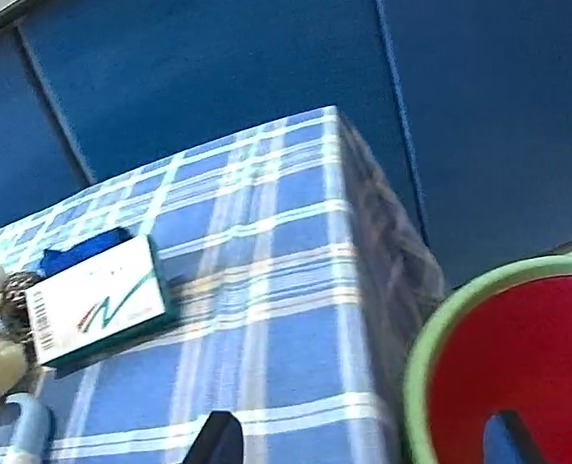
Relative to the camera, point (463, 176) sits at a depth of 81.8 cm.
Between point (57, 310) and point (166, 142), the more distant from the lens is point (166, 142).
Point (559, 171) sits 84.5 cm from the camera.
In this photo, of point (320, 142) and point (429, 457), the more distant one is point (320, 142).
